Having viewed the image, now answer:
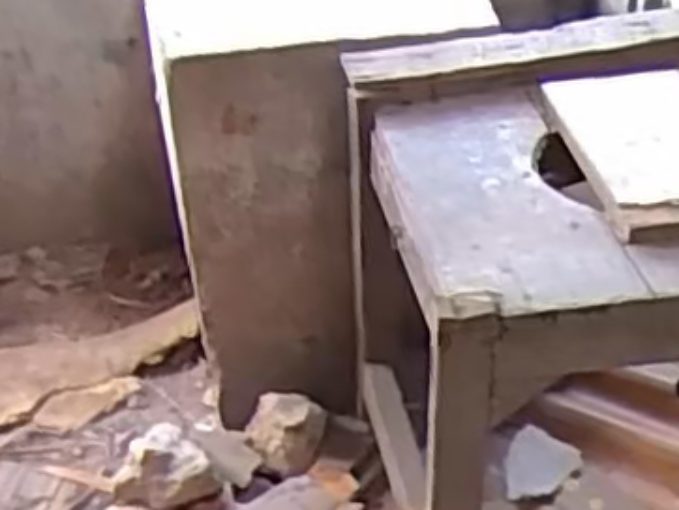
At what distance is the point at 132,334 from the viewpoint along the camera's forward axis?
1.49 metres

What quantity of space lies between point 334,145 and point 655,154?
0.34 m

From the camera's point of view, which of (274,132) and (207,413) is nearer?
(274,132)

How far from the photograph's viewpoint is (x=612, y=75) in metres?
1.18

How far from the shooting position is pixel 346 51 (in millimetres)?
1202

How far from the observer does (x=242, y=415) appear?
1.43 meters

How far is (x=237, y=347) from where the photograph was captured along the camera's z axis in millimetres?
1439

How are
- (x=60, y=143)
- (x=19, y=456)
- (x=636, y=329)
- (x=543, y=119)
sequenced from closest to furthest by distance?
(x=636, y=329) → (x=543, y=119) → (x=19, y=456) → (x=60, y=143)

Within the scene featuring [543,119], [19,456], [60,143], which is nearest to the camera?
[543,119]

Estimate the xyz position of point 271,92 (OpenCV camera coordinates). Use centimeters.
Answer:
(-7.0, -16.6, 122.1)

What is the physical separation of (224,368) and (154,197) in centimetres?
28.7

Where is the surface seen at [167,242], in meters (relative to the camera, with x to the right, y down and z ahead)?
(-0.232, -0.016, 1.619)

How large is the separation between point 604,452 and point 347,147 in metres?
0.48

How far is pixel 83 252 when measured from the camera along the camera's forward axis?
5.321ft

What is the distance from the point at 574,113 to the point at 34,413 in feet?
2.41

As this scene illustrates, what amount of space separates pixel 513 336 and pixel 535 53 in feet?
1.31

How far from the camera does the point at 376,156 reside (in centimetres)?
115.0

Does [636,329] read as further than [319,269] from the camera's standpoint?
No

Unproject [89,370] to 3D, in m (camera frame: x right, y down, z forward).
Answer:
(-0.309, 0.143, 1.479)

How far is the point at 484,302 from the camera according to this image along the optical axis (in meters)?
0.92

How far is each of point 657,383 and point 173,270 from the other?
0.67m

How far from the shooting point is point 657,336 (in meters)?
0.95

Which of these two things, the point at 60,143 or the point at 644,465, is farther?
the point at 60,143
